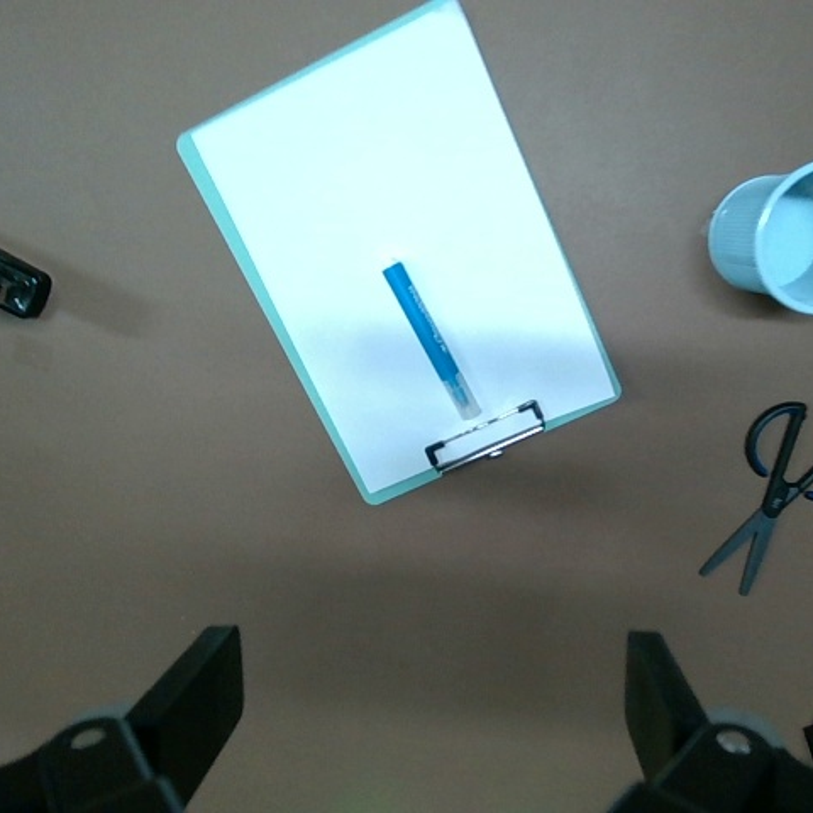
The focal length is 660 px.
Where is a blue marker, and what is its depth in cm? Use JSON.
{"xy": [398, 278], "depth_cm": 47.6}
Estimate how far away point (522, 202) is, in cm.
47.0
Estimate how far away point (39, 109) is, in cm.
46.6
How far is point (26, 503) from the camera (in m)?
0.540
